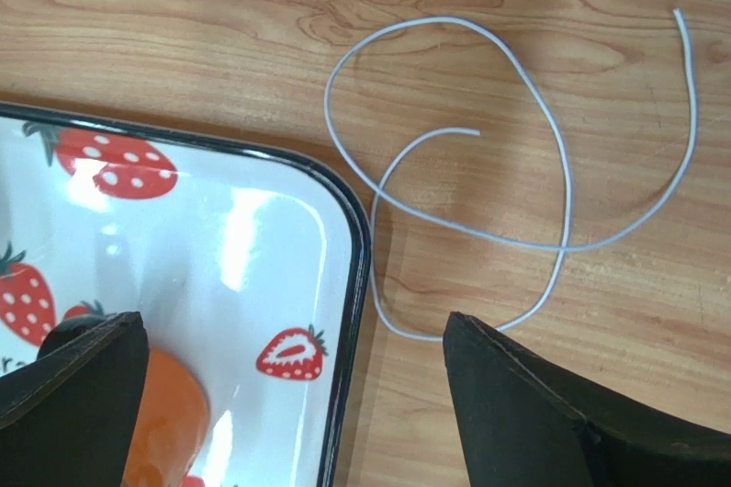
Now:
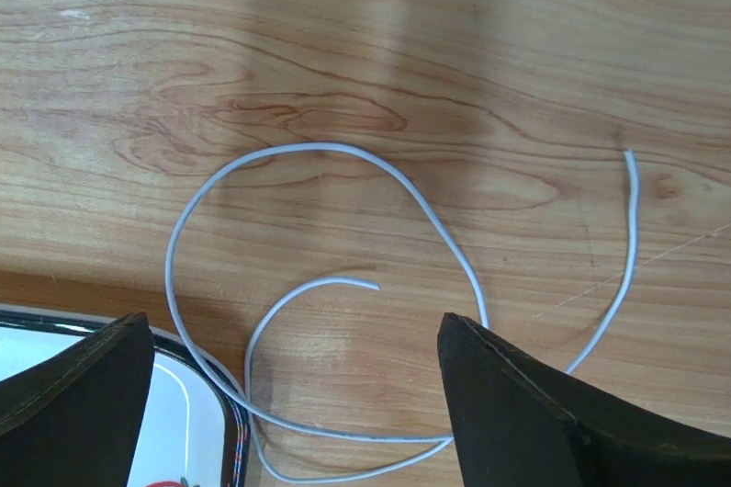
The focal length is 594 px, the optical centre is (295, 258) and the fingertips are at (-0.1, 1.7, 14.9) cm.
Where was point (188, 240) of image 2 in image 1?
[339, 98]
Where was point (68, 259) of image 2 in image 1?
[254, 113]
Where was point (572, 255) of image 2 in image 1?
[642, 116]
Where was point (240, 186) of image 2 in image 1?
[381, 54]
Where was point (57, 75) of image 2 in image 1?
out of view
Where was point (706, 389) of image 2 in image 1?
out of view
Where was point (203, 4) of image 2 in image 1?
out of view
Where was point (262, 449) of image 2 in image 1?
[376, 302]
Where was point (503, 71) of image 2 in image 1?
out of view
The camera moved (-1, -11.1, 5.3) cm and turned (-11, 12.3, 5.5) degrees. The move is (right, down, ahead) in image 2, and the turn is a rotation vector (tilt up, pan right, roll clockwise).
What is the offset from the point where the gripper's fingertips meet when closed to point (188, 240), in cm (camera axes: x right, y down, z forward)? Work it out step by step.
Same point in image 1: (339, 98)
Lens distortion: small
Corrected for the turn = (339, 98) rotated by (11, -12.3, -5.5) degrees = (186, -33)
Disparity in y = -33 − 240 = -273 px
Pixels from centre = -33 − 258 = -291 px
Depth = (focal length × move down − pixels from centre × move ahead) ÷ disparity = (594 × (-11.1) − (-291) × 5.3) ÷ (-273) = (-6593.4 − (-1542.3)) ÷ (-273) = -5051.1 ÷ (-273) = 18.5 cm
Right of the camera = (x − centre x) × depth ÷ focal length = (188 − 295) × 18.5 ÷ 594 = -3.3 cm
Down from the camera = (y − centre y) × depth ÷ focal length = (240 − 258) × 18.5 ÷ 594 = -0.6 cm
From the fingertips = (right, down, depth) − fingertips = (-3.3, -0.6, 18.5) − (-0.1, 1.7, 14.9) = (-3.2, -2.3, 3.6) cm
Is that point where the fingertips would close? no
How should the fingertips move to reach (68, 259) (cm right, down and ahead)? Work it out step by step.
Same point in image 1: (254, 113)
Lens distortion: small
Corrected for the turn = (254, 113) rotated by (11, -12.3, -5.5) degrees = (92, -13)
Disparity in y = -13 − 259 = -272 px
Pixels from centre = -13 − 258 = -271 px
Depth = (focal length × move down − pixels from centre × move ahead) ÷ disparity = (594 × (-11.1) − (-271) × 5.3) ÷ (-272) = (-6593.4 − (-1436.3)) ÷ (-272) = -5157.1 ÷ (-272) = 19.0 cm
Right of the camera = (x − centre x) × depth ÷ focal length = (68 − 295) × 19.0 ÷ 594 = -7.3 cm
Down from the camera = (y − centre y) × depth ÷ focal length = (259 − 258) × 19.0 ÷ 594 = 0.0 cm
From the fingertips = (right, down, depth) − fingertips = (-7.3, 0.0, 19.0) − (-0.1, 1.7, 14.9) = (-7.2, -1.7, 4.1) cm
Is that point where the fingertips would close? no
